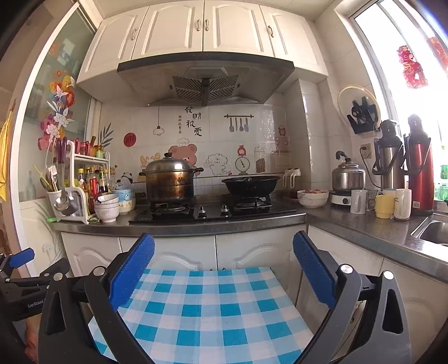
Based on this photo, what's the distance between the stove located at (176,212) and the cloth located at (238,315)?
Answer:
about 544 millimetres
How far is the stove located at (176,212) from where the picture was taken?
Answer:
about 793 millimetres
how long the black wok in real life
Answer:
about 250 millimetres
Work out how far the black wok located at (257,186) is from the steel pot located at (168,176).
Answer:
about 421 millimetres
